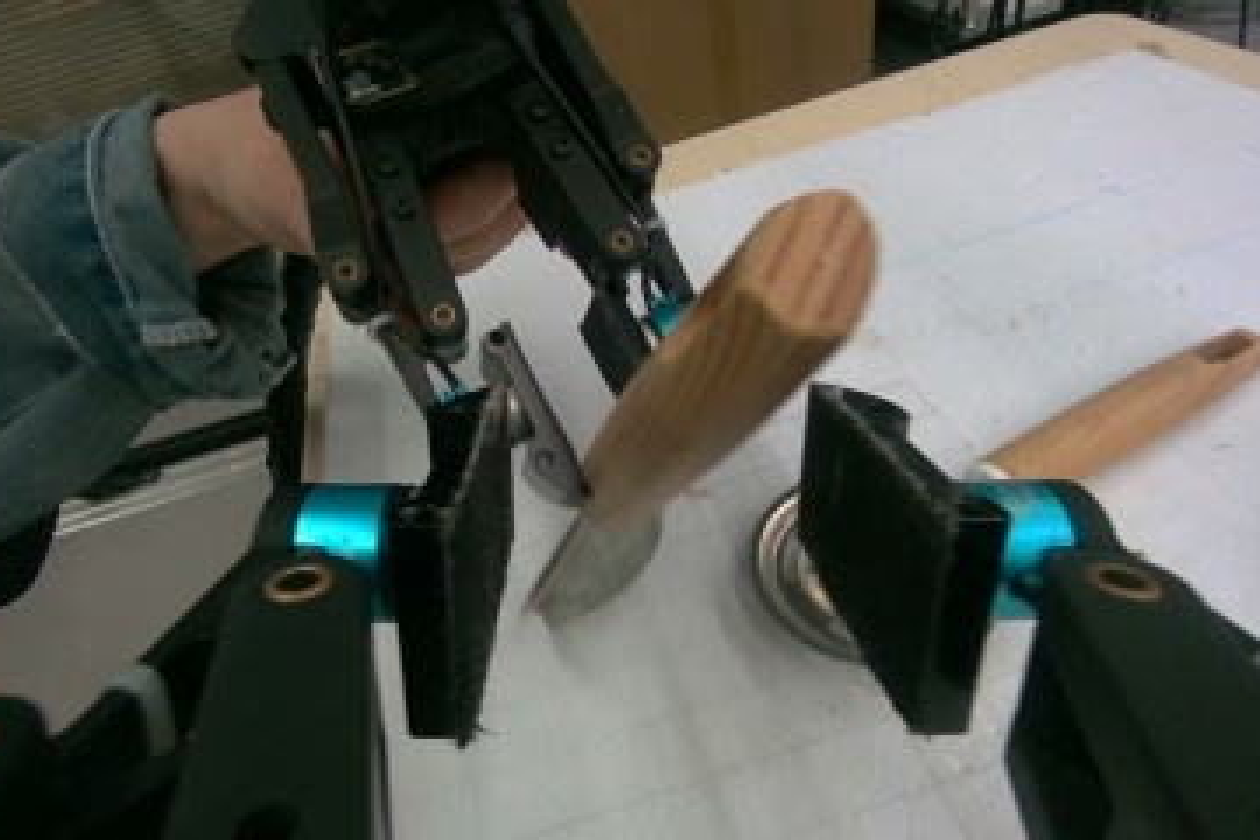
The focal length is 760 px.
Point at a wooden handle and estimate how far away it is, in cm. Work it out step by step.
Pixel: (1083, 439)
Endpoints: (1111, 385), (1143, 444)
Size in pixels = sqrt((1143 - 1111)**2 + (444 - 385)**2) = 67 px
Physical size ~ 2.1 cm
Depth = focal length * physical size / size in pixels = 760 * 2.1 / 67 = 23.8 cm
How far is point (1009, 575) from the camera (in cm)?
7.5
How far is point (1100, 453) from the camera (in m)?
0.24
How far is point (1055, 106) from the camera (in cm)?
42.6
